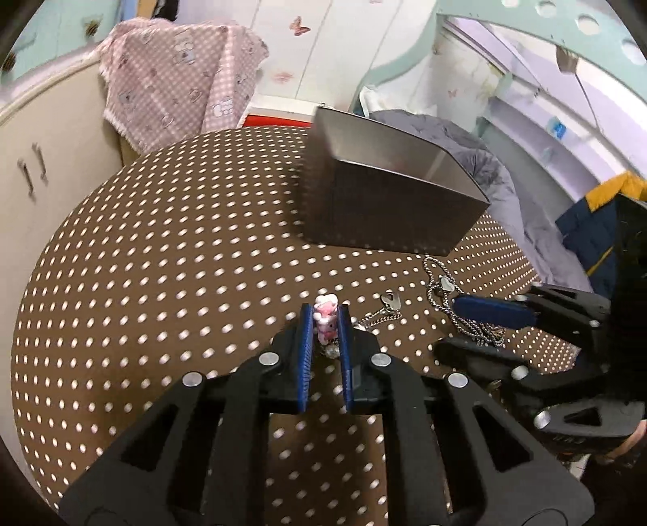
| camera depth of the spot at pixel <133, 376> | 0.08 meters |
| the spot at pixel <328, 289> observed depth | 0.15 meters |
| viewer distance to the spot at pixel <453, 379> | 0.06 meters |
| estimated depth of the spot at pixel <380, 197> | 0.15 meters |
